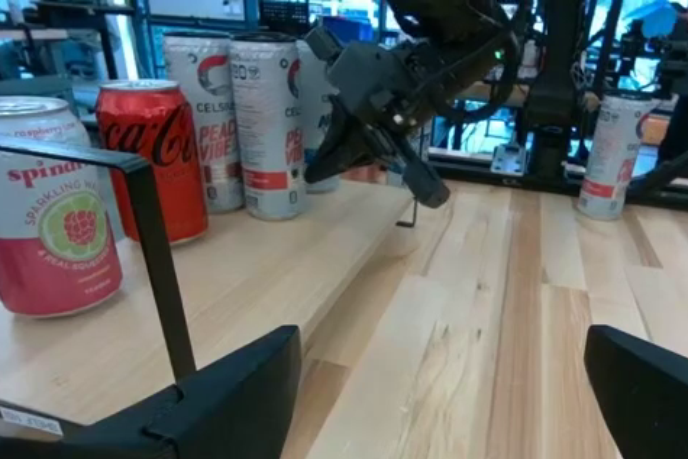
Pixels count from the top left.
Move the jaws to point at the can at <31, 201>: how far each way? 20.2 centimetres left; 0.5 centimetres up
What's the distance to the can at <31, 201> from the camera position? 24.0 centimetres
